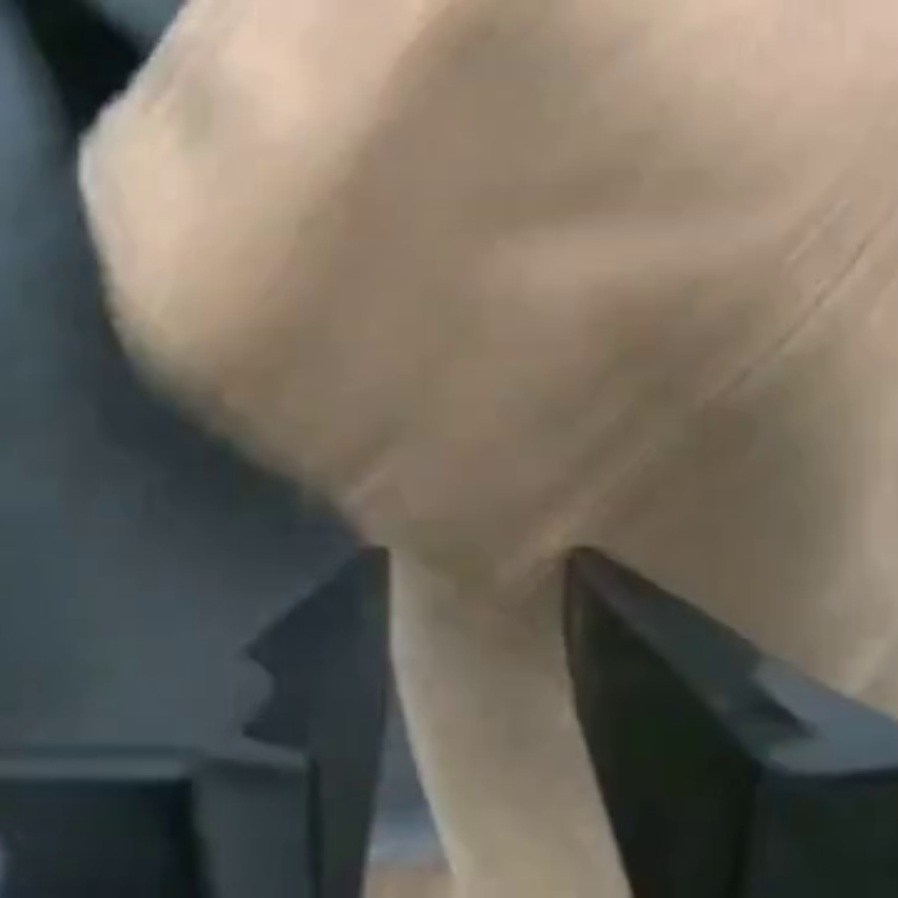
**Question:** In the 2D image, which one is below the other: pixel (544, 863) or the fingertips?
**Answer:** Pixel (544, 863) appears below the fingertips in the 2D image.

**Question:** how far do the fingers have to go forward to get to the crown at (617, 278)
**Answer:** The crown at (617, 278): 6 mm.

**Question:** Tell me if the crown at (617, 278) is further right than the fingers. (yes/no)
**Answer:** yes

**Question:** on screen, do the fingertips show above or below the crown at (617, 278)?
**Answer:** The fingertips appear below the crown at (617, 278) in the image.

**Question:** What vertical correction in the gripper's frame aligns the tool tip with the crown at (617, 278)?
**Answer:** Go 40 mm up.

